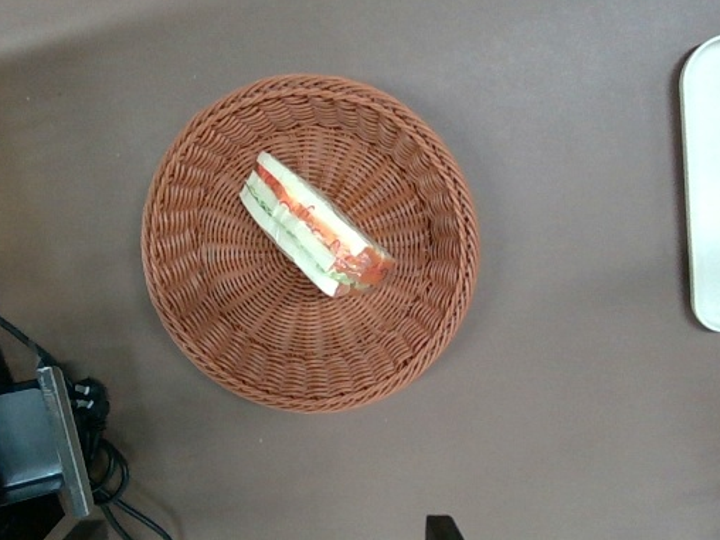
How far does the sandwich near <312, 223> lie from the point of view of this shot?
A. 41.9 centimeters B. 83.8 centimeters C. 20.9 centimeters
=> A.
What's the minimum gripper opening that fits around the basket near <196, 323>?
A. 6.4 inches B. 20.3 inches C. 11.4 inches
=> C.
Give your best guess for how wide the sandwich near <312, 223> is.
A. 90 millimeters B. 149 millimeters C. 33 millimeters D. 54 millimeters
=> D.
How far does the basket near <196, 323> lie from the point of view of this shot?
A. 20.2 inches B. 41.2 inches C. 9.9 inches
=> A.
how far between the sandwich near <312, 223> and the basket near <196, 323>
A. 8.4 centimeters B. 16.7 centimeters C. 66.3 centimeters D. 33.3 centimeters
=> B.
